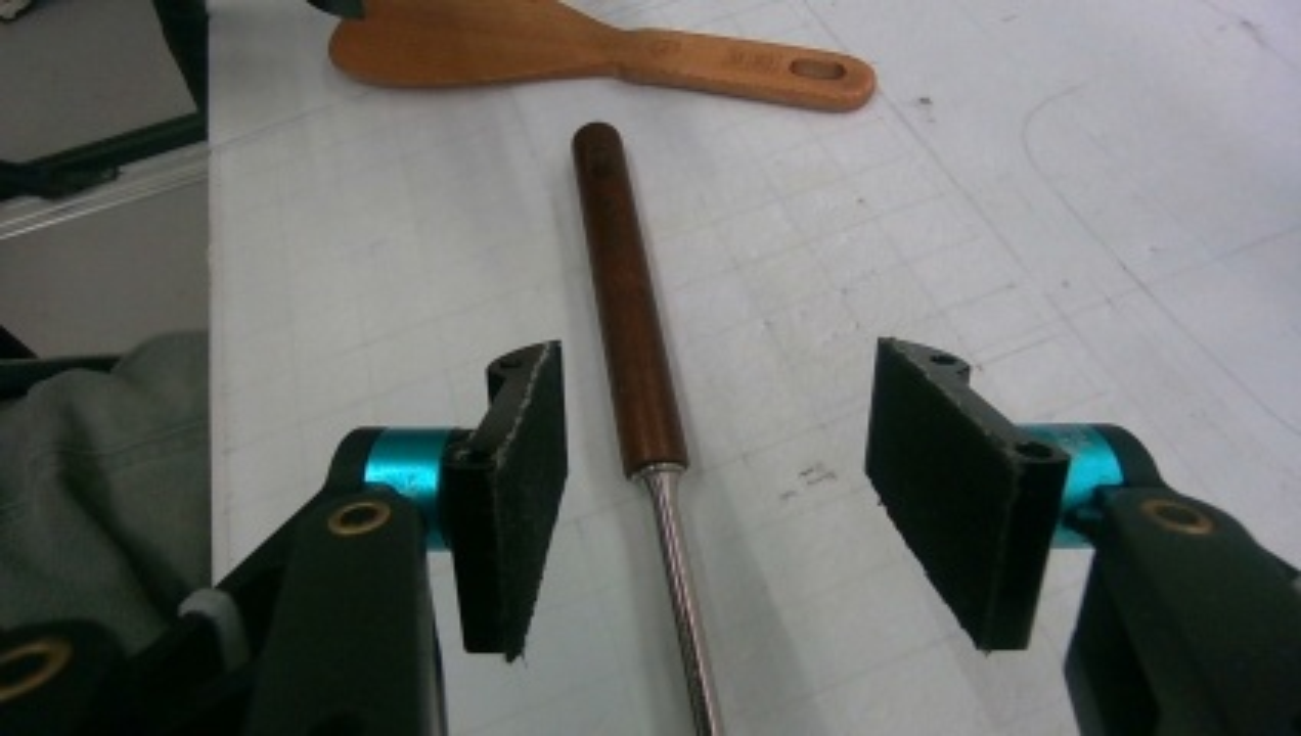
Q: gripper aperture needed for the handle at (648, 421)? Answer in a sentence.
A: It's about 1.5cm across.
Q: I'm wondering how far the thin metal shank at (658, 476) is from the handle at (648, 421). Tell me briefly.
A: Around 1.4cm, point to point.
